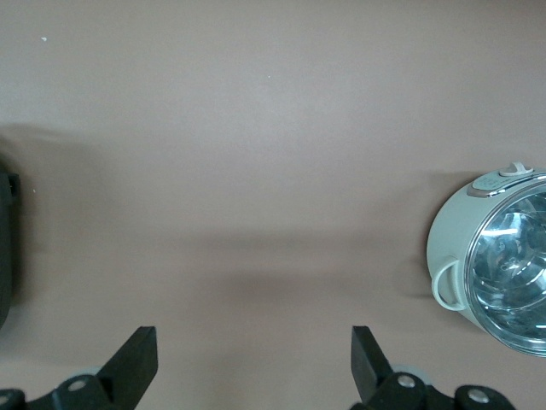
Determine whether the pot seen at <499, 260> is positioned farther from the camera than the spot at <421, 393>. yes
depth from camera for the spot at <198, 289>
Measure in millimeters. I'd estimate 577 millimeters.
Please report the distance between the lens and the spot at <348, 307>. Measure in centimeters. 57.8 centimeters or so.
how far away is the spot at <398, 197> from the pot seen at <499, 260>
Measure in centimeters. approx 19.3 centimeters
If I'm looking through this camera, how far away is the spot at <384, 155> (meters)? Close to 0.541 meters.
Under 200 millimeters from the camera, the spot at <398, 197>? no
